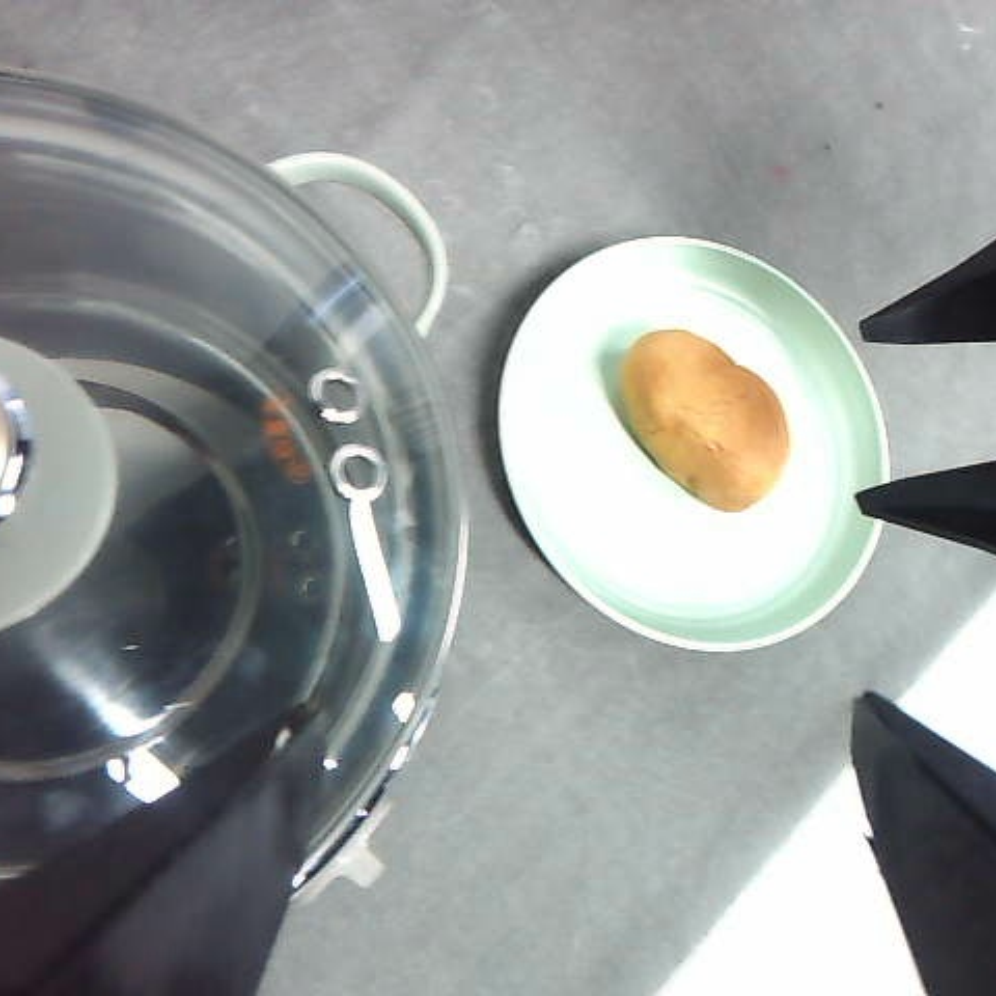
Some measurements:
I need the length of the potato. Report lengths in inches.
3.5 inches
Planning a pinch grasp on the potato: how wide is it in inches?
2.3 inches
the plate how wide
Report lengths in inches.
8.0 inches
